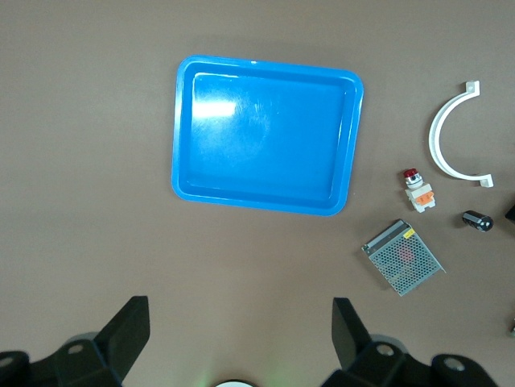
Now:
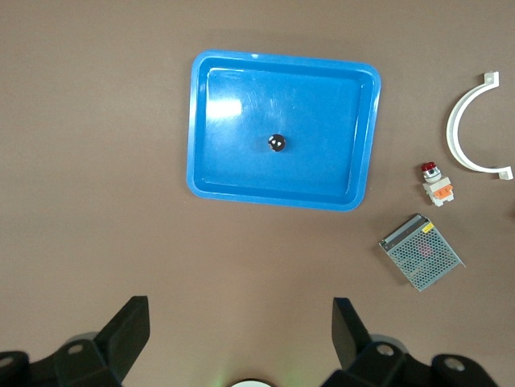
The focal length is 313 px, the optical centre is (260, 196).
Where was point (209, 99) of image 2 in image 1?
[195, 103]
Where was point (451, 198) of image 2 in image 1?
[432, 205]
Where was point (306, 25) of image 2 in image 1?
[290, 32]
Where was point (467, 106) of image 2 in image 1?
[448, 114]
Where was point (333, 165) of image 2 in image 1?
[317, 170]
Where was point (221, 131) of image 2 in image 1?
[207, 134]
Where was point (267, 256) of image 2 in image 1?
[251, 259]
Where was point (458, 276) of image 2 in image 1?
[439, 281]
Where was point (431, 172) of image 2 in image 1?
[413, 178]
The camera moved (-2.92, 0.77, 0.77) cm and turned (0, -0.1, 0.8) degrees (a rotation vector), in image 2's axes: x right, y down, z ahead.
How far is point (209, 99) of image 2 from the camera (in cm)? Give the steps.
In image 1: (195, 103)
Lens distortion: small
Corrected for the turn = (195, 103) rotated by (0, 0.1, -0.8) degrees = (194, 104)
Disparity in x = 194 - 209 = -15 px
Pixels from centre = 194 - 260 = -66 px
Depth = (focal length × move right - pixels from centre × move ahead) / disparity = (313 × (-2.92) - (-66) × 0.77) / (-15) = (-913.96 - (-50.82)) / (-15) = -863.14 / (-15) = 57.5 cm
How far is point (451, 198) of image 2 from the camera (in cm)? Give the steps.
In image 1: (432, 205)
Lens distortion: small
Corrected for the turn = (432, 205) rotated by (0, 0.1, -0.8) degrees = (433, 203)
Disparity in x = 433 - 451 = -18 px
Pixels from centre = 433 - 260 = 173 px
Depth = (focal length × move right - pixels from centre × move ahead) / disparity = (313 × (-2.92) - 173 × 0.77) / (-18) = (-913.96 - 133.21) / (-18) = -1047.17 / (-18) = 58.2 cm
